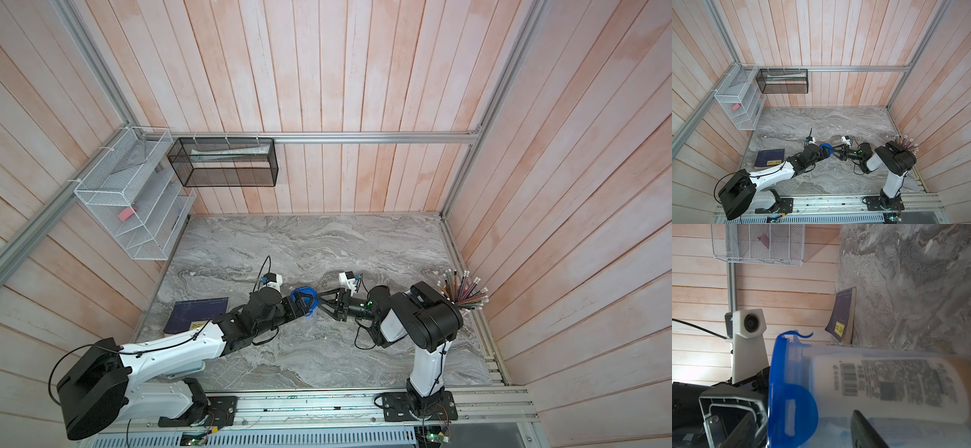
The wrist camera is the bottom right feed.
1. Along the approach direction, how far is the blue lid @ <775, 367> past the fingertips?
0.7 inches
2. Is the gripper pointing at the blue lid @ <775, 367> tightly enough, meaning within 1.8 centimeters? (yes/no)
no
